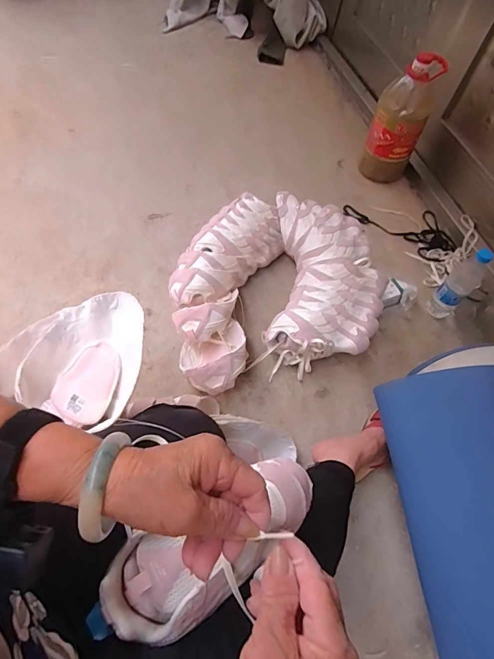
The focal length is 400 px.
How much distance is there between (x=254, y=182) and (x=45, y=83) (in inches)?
33.42

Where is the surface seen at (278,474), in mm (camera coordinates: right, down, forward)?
(36, 166, 453)

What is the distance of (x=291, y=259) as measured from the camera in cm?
109.6

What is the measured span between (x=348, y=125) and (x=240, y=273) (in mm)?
940

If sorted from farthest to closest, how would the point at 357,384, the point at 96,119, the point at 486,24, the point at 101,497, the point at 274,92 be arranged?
the point at 274,92 → the point at 96,119 → the point at 486,24 → the point at 357,384 → the point at 101,497

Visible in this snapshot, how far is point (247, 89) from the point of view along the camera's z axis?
4.953ft

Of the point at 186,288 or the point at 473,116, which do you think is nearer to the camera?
the point at 186,288

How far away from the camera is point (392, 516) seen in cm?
79.8

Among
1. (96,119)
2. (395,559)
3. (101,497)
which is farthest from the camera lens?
(96,119)

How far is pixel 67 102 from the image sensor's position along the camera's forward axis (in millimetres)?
1370

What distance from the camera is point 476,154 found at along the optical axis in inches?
46.25

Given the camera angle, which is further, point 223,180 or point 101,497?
point 223,180

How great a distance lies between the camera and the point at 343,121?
1.53 meters

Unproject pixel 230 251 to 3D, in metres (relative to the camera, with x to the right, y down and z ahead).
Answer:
(-0.039, -0.188, 0.960)

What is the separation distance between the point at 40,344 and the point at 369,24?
1.77 m

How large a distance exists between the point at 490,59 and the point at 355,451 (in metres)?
1.15

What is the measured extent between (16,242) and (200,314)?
0.60 m

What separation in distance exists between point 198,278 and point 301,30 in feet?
4.88

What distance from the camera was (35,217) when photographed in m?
1.12

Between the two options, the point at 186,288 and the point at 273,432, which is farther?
the point at 186,288

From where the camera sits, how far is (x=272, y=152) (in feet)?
4.35

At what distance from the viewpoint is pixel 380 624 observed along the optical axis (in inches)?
28.12

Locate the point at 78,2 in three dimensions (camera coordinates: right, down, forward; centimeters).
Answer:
(-78.5, -152.4, 184.3)
